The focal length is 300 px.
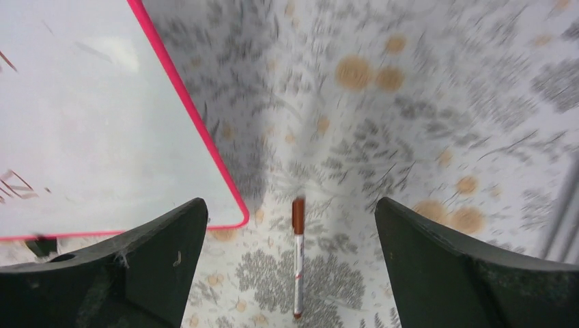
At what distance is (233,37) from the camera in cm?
35.6

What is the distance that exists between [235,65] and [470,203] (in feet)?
1.018

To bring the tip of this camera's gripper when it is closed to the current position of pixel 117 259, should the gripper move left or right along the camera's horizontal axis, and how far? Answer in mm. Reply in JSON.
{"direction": "left", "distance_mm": 44}

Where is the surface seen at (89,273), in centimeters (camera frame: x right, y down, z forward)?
(-4.5, 2.4, 6.5)

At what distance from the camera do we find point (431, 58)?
1.051 feet

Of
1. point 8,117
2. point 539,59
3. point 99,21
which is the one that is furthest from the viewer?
point 539,59

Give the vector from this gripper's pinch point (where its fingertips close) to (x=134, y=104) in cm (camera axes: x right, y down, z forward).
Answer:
(-11.3, -6.3, 6.1)

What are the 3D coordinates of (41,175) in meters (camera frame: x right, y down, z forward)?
(-0.241, 0.008, 0.280)

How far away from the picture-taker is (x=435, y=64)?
1.049ft

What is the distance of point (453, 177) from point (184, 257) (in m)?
0.298

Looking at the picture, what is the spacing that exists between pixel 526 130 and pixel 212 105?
351 mm

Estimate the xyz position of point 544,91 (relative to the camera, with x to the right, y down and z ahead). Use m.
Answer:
(0.262, -0.079, 0.304)

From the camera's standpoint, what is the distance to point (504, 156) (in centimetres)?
31.2

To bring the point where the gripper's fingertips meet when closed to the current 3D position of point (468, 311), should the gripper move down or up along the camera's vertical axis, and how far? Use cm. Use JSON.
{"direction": "down", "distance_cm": 1.7}

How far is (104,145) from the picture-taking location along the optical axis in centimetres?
24.3

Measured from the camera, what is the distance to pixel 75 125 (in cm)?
22.8

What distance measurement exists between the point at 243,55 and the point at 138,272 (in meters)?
0.316

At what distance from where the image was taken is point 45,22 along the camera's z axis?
0.169 metres

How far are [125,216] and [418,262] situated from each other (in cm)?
32.7

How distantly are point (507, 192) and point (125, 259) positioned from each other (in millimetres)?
360

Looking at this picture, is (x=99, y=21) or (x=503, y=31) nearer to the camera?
(x=99, y=21)

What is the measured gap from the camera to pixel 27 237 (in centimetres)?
38.1

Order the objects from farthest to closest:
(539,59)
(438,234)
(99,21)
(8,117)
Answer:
1. (539,59)
2. (8,117)
3. (99,21)
4. (438,234)

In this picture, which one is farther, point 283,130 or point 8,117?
point 283,130

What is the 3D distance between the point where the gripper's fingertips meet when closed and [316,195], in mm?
199

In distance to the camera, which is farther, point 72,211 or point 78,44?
point 72,211

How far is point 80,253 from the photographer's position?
79mm
